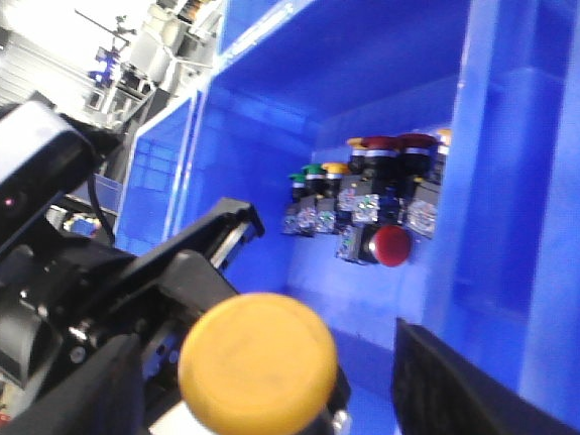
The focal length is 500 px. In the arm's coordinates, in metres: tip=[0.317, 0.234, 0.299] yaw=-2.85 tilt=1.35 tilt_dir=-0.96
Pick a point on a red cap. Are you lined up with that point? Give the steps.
Red cap: at (391, 239)
Where the gripper would land, going straight down: (272, 368)
Error right in the picture ≈ -0.107 m, after correcting for the viewing angle (in raw pixels, the point is right of the landing spot)
Error up in the picture ≈ 0.263 m
Picture right, in the arm's axes = (cos(yaw), sin(yaw)) = (cos(-2.85), sin(-2.85)) = (-0.958, -0.287)
Picture up, in the arm's axes = (-sin(yaw), cos(yaw)) = (0.287, -0.958)
Move = error right · picture right + error up · picture up = -0.107 · (-0.958, -0.287) + 0.263 · (0.287, -0.958) = (0.178, -0.221) m
Target = tip + move = (0.317, 0.234) + (0.178, -0.221) = (0.495, 0.013) m
Length of the move = √(0.178² + (-0.221)²) = 0.284 m
Lined up (within 0.02 m)? 0.284 ≥ 0.02, so no
